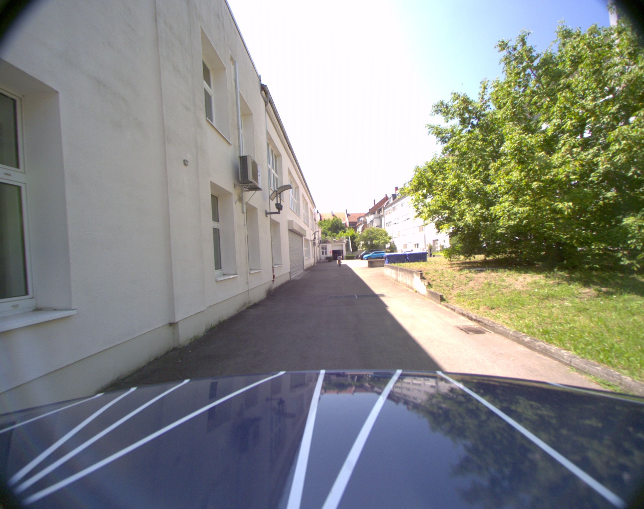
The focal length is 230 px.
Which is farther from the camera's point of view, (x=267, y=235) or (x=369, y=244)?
(x=369, y=244)

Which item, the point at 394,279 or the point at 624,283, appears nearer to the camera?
the point at 624,283

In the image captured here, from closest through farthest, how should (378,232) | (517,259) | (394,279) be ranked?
(517,259), (394,279), (378,232)

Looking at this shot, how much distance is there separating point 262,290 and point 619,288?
393 inches

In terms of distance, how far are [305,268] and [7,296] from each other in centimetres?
1955

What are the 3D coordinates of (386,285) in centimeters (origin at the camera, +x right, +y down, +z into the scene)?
(344, 152, 1220)

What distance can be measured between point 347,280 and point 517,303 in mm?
10260

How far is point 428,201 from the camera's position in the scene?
9777mm

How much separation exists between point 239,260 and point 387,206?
57.1 metres

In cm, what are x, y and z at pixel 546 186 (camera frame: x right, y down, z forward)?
(503, -159, 510)

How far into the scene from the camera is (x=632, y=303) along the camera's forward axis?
4788 millimetres

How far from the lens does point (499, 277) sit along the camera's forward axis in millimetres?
7989

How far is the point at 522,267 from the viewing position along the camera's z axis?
7124mm

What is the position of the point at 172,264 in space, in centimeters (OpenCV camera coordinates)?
(-251, 13, 377)

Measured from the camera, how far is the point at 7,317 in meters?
2.39

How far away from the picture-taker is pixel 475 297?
656cm

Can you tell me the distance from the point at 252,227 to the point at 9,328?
20.5 ft

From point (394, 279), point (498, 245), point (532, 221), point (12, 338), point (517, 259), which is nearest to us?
point (12, 338)

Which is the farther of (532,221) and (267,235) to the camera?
(267,235)

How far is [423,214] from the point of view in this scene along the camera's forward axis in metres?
8.90

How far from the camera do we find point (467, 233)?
7.88 meters

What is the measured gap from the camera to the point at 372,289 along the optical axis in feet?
37.7

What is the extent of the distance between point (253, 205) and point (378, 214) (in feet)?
204
